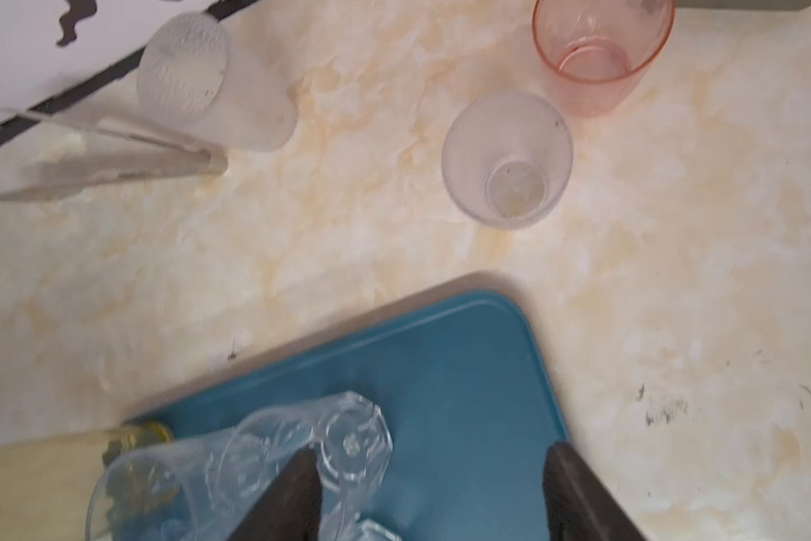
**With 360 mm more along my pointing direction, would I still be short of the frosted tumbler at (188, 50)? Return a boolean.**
False

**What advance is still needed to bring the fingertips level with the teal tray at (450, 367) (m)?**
0.173 m

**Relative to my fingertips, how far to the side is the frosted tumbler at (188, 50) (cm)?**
17.4 cm left

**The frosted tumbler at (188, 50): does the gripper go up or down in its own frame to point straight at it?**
Up

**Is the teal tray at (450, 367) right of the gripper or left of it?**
Right

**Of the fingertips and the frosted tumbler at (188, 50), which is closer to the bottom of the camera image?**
The fingertips

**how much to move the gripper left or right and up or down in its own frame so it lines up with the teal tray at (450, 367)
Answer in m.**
0.010 m right / 0.133 m down

